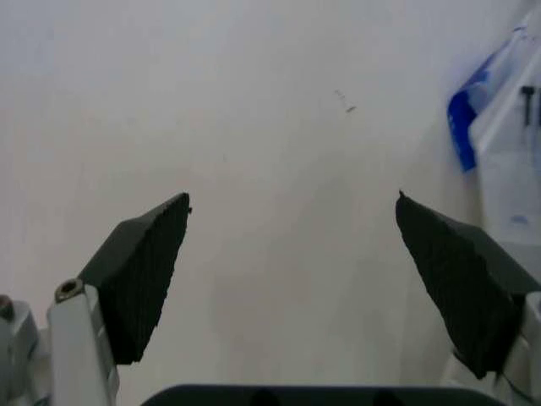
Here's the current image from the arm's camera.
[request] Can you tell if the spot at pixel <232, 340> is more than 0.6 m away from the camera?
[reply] no
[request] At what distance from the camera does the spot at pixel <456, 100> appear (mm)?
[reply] about 338 mm
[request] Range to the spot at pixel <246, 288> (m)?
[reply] about 0.386 m
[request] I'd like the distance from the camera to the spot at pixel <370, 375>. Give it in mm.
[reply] about 417 mm
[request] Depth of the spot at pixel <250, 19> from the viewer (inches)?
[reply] about 12.5 in
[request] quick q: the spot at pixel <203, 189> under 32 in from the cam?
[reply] yes
